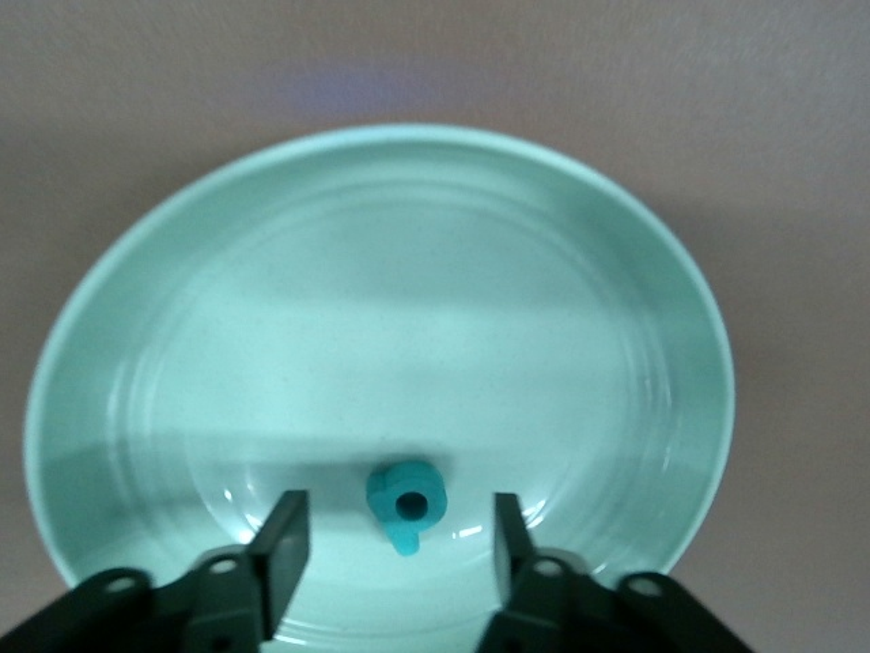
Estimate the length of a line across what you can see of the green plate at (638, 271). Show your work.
Real size: about 18.4 cm
Edges: (31, 389), (733, 389)
Apparent size = 733 - 31 = 702 px
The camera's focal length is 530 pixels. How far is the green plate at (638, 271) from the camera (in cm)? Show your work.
Distance = focal length * real size / apparent size = 530 * 18.4 / 702 = 13.9 cm
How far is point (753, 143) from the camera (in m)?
0.15
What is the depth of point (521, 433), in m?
0.17
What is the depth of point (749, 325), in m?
0.18
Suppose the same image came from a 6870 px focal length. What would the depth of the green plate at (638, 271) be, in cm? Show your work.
Distance = focal length * real size / apparent size = 6870 * 18.4 / 702 = 180.1 cm
